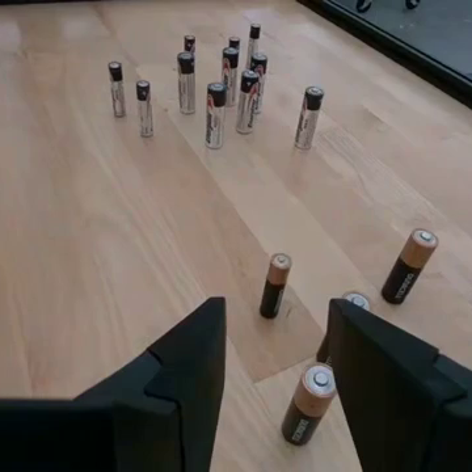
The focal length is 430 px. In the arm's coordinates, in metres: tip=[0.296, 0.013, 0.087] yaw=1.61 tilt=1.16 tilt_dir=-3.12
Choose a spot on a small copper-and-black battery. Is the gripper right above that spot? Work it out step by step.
Small copper-and-black battery: at (314, 393)
Where the gripper would land: (258, 450)
Error right in the picture ≈ 0.016 m
Error up in the picture ≈ 0.003 m
Picture right, in the arm's axes = (cos(yaw), sin(yaw)) = (cos(1.61), sin(1.61)) = (-0.039, 0.999)
Picture up, in the arm's axes = (-sin(yaw), cos(yaw)) = (-0.999, -0.039)
Move = error right × picture right + error up × picture up = 0.016 × (-0.039, 0.999) + 0.003 × (-0.999, -0.039) = (-0.004, 0.016) m
Goal = tip + move = (0.296, 0.013) + (-0.004, 0.016) = (0.292, 0.029) m
Distance to move = √((-0.004)² + 0.016²) = 0.016 m
Lined up (within 0.02 m)? 0.016 < 0.02, so yes
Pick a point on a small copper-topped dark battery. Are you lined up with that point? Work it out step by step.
Small copper-topped dark battery: at (422, 243)
Where the gripper would land: (258, 450)
Error right in the picture ≈ 0.079 m
Error up in the picture ≈ 0.082 m
Picture right, in the arm's axes = (cos(yaw), sin(yaw)) = (cos(1.61), sin(1.61)) = (-0.039, 0.999)
Picture up, in the arm's axes = (-sin(yaw), cos(yaw)) = (-0.999, -0.039)
Move = error right × picture right + error up × picture up = 0.079 × (-0.039, 0.999) + 0.082 × (-0.999, -0.039) = (-0.085, 0.076) m
Goal = tip + move = (0.296, 0.013) + (-0.085, 0.076) = (0.211, 0.089) m
Distance to move = √((-0.085)² + 0.076²) = 0.114 m
Lined up (within 0.02 m)? 0.114 ≥ 0.02, so no
